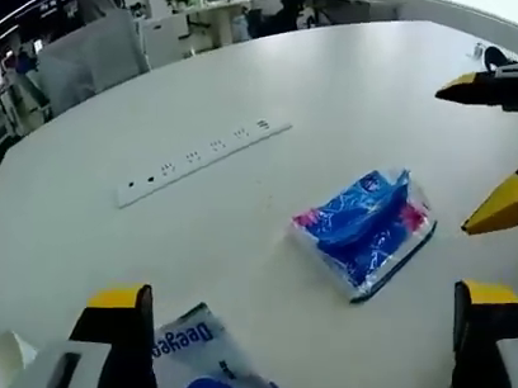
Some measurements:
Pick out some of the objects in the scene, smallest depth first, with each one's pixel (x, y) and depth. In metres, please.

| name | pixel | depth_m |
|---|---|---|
| blue white plastic package | [365, 233] | 0.239 |
| white power strip | [132, 190] | 0.329 |

